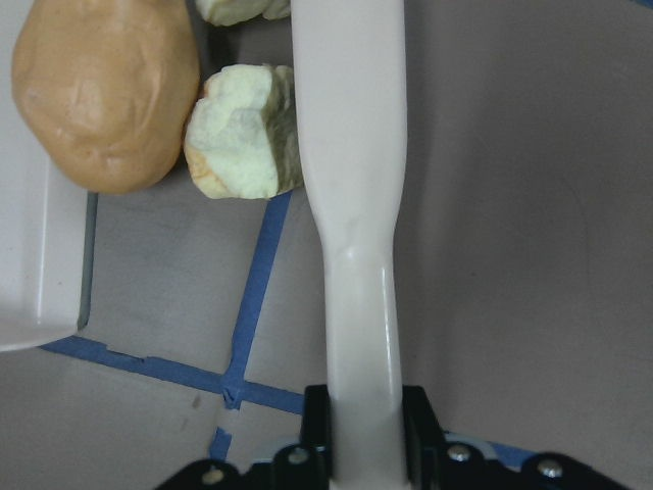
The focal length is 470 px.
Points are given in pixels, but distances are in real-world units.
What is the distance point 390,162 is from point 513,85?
116mm

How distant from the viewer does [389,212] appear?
15.7cm

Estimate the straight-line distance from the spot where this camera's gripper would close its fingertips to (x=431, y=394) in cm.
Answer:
8.9

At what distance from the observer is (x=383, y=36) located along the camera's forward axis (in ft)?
0.524

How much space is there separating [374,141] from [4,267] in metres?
0.189

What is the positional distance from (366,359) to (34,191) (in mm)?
183

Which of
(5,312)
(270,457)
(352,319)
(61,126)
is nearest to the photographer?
(270,457)

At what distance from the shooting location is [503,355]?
23.9cm

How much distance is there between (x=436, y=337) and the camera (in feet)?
0.777

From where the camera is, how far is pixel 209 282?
0.758 ft

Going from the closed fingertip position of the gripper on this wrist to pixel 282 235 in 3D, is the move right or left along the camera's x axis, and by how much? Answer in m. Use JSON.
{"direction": "left", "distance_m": 0.034}

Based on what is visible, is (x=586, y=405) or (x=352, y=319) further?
(x=586, y=405)

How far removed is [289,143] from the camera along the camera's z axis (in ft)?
0.696

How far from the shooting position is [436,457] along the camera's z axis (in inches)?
4.55

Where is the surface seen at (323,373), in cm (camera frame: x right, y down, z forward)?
(-0.2, 6.3, 23.5)

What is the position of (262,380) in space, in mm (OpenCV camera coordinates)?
(-32, 67, 234)

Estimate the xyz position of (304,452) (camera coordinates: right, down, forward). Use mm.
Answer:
(-6, 50, 114)

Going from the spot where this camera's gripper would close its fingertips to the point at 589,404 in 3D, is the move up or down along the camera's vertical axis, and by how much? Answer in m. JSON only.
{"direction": "down", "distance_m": 0.024}

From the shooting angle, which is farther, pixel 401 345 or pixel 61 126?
pixel 401 345

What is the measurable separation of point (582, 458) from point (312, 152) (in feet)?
0.698

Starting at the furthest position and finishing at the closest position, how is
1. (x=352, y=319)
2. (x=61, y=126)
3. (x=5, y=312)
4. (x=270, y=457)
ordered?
(x=5, y=312), (x=61, y=126), (x=352, y=319), (x=270, y=457)

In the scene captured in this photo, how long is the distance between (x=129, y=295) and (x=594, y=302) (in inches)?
9.11

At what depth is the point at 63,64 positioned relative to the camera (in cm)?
17.5

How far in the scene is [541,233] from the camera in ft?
0.779

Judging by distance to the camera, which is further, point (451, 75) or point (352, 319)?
point (451, 75)

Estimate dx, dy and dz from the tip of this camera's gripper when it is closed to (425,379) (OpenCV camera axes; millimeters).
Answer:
(37, 10, 78)

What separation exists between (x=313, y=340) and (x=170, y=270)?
78 mm
